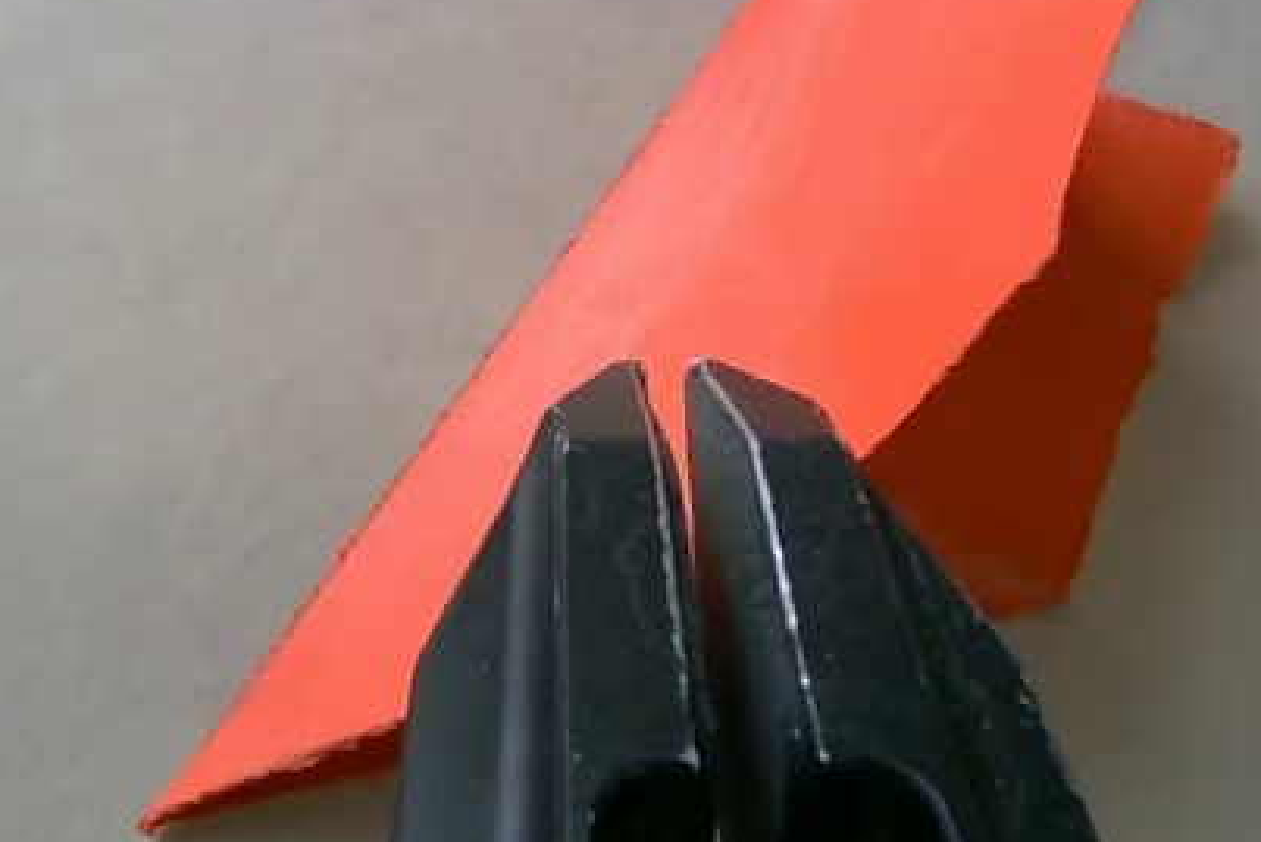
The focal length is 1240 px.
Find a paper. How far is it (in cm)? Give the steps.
Pixel: (808, 158)
Edges: (589, 223), (1068, 576)
Apparent size = √((1068 - 589)² + (576 - 223)²) = 595 px
Actual size ≈ 7.5 cm
Distance from the camera = focal length × actual size / apparent size = 1240 × 7.5 / 595 = 15.6 cm
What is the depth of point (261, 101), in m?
0.173
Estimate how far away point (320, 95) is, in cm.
17.4
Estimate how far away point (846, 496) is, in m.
0.072
